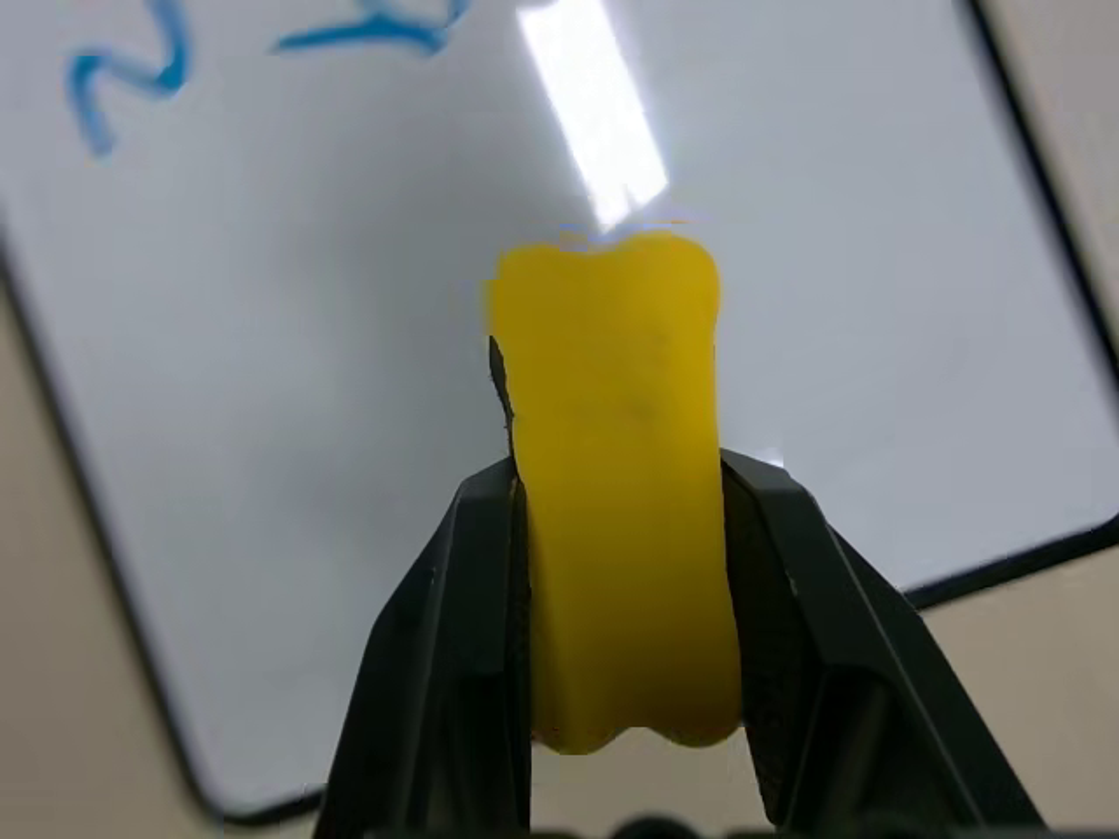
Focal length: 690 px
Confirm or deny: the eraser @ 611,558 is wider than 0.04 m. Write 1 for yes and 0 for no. 0
